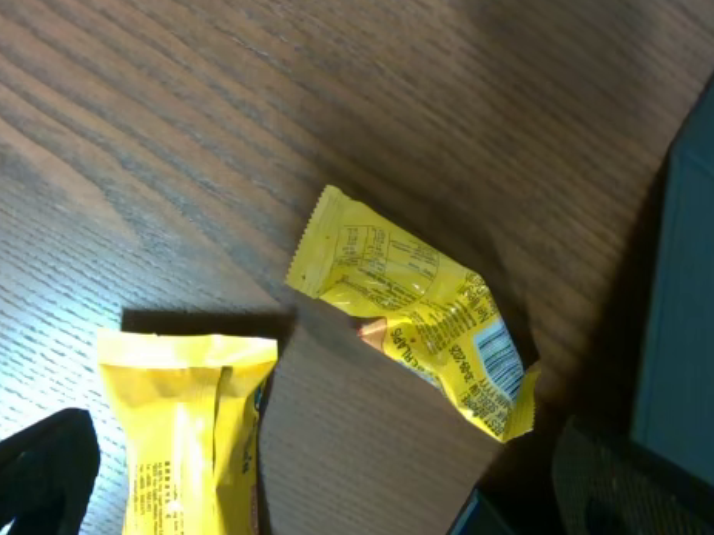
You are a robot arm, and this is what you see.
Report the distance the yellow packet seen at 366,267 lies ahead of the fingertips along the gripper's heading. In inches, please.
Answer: 3.0 inches ahead.
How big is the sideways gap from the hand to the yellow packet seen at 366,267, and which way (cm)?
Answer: 1.5 centimeters to the right, roughly.
